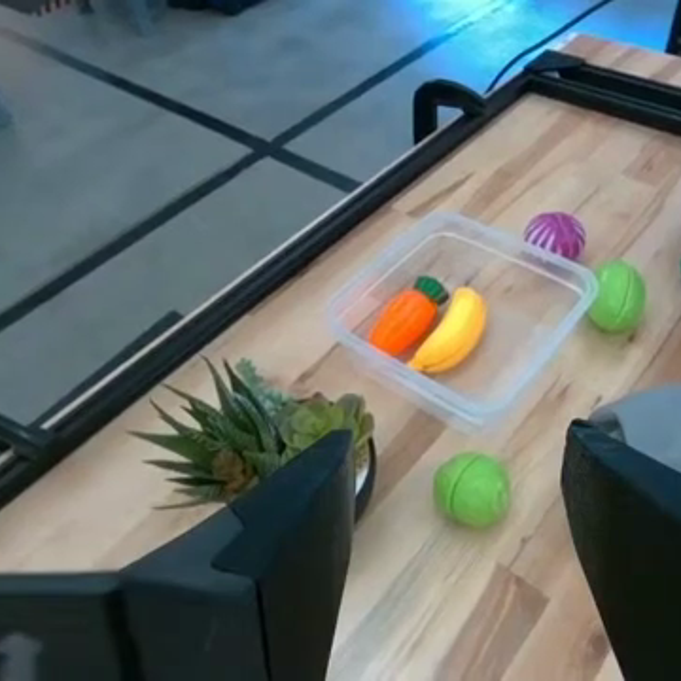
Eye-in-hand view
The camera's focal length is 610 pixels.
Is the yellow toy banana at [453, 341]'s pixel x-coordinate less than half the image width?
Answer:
no
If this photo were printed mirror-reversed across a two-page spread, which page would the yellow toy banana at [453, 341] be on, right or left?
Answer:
left
